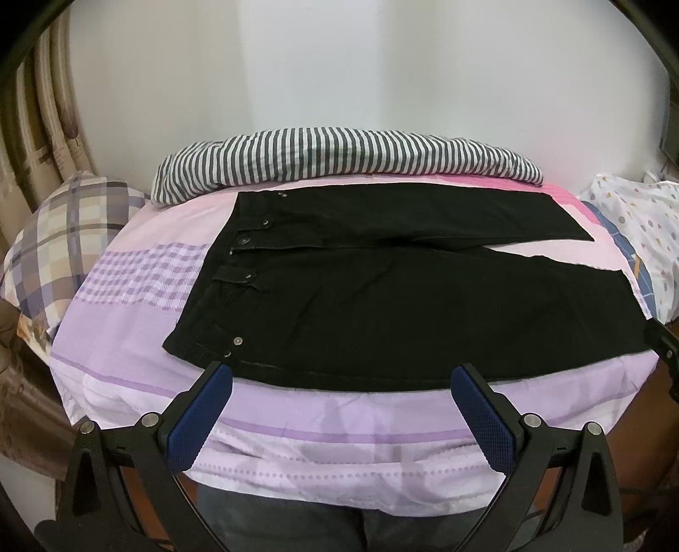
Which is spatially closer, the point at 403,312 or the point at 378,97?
the point at 403,312

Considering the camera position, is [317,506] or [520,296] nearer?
[317,506]

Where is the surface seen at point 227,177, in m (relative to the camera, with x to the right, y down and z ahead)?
(-0.230, -0.226, 0.469)

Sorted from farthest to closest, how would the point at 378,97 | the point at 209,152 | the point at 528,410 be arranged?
the point at 378,97, the point at 209,152, the point at 528,410

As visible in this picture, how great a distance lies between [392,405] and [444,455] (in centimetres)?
6.5

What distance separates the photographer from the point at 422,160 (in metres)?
0.492

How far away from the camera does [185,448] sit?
6.1cm

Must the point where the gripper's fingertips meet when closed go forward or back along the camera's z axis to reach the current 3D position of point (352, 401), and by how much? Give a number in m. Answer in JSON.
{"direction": "forward", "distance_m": 0.082}

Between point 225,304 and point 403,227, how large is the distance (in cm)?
25.4

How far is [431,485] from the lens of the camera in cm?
13.8

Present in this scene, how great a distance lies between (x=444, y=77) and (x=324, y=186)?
44.2 cm

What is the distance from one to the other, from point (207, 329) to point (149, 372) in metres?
0.089

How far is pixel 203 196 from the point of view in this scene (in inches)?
19.38

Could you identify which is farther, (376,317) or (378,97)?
(378,97)

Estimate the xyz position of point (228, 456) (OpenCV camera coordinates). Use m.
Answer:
(-0.086, 0.132, 0.159)

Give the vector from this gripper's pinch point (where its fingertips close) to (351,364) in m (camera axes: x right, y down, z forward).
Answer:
(0.011, 0.036, 0.102)

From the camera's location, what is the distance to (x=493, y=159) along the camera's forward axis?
19.35 inches

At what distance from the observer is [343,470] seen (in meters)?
0.150

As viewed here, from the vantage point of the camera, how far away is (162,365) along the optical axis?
0.235m

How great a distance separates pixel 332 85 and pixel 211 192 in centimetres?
38.7

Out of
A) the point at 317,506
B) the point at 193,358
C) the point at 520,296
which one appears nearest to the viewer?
the point at 317,506

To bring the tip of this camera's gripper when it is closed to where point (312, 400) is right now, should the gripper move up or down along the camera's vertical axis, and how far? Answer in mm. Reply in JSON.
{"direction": "down", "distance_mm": 64}

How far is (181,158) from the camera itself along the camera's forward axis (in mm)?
459

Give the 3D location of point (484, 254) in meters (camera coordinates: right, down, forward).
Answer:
(0.209, -0.047, 0.332)

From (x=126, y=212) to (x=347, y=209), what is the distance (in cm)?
56.7

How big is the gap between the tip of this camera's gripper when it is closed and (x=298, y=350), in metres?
0.121

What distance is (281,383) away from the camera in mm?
220
